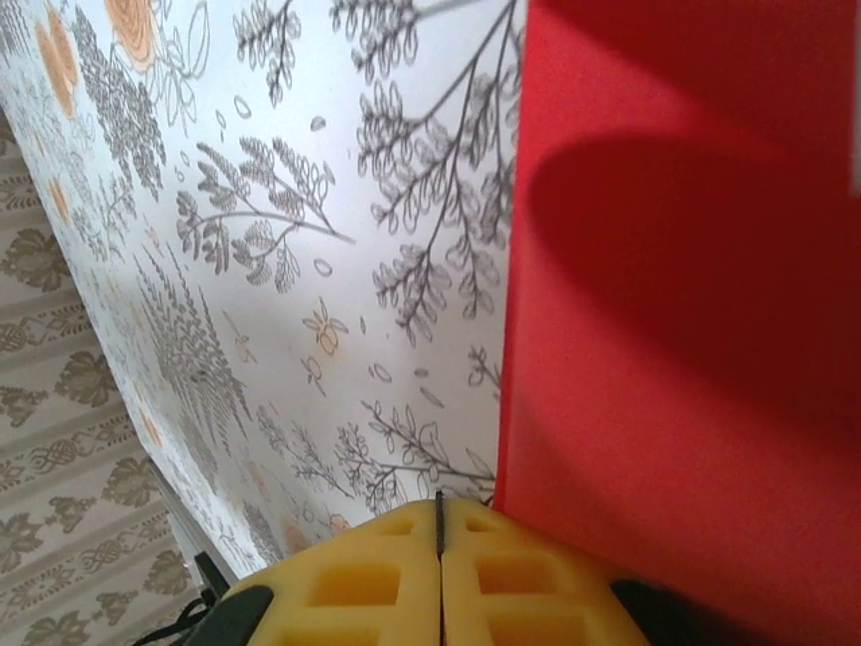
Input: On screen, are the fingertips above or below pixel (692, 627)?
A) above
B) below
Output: A) above
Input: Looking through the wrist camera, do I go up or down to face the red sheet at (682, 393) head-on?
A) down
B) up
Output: B) up
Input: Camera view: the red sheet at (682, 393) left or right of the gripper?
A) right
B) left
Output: A) right
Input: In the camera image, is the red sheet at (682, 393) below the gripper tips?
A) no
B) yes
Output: A) no
